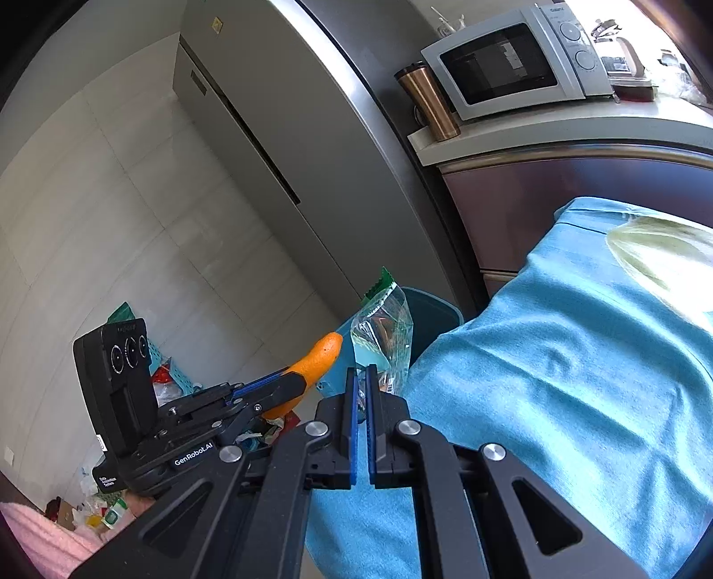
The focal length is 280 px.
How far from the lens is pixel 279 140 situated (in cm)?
71.3

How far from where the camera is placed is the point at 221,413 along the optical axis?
0.482ft

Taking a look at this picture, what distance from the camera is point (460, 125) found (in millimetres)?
596

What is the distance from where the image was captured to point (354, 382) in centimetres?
10.8

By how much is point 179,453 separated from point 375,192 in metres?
0.67

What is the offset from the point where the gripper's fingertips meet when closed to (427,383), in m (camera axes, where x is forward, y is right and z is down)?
(0.078, 0.054, 0.023)

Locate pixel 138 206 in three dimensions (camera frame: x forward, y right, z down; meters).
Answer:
(0.931, -1.060, -0.493)

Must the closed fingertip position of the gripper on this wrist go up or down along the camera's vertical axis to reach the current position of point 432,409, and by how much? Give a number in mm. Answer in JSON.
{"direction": "down", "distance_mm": 38}

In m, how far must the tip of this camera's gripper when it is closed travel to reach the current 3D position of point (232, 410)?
0.09

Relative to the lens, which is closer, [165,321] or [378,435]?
[378,435]

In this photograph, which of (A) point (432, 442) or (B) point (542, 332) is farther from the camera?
(B) point (542, 332)

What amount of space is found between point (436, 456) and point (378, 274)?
0.91 meters

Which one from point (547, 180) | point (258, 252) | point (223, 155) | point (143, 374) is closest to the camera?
point (143, 374)

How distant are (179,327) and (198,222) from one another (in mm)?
523

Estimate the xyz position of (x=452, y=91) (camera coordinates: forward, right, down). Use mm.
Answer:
(533, 253, -586)

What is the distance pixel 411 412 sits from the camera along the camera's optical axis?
0.20m

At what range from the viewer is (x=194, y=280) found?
1.16m

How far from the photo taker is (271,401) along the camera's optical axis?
17.5 cm

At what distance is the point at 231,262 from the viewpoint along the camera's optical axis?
49.56 inches

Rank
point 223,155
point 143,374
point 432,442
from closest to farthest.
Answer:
point 432,442 < point 143,374 < point 223,155

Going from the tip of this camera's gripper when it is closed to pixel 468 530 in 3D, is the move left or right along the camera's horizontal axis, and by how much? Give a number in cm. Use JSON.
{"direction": "right", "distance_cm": 2.2}

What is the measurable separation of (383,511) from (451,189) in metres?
0.65

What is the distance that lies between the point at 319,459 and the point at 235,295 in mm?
1378

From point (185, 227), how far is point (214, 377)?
78.8 centimetres

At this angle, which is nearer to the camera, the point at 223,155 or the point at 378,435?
the point at 378,435

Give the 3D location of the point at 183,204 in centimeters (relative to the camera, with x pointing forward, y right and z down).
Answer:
(106.4, -85.2, -50.7)

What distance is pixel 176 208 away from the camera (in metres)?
1.05
